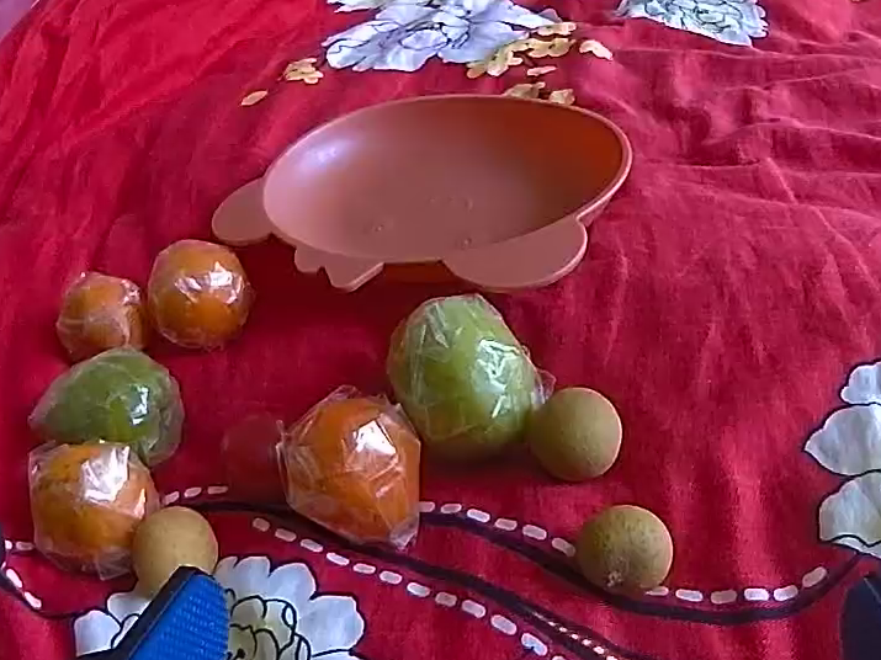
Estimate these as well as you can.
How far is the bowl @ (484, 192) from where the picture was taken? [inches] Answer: 12.5 in.
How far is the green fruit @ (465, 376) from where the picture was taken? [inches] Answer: 8.2 in.
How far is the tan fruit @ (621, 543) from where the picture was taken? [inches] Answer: 7.1 in.
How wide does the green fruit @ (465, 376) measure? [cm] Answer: 3.9 cm.
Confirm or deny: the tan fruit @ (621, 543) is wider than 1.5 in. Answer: No.
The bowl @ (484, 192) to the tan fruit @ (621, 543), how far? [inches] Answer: 7.4 in.
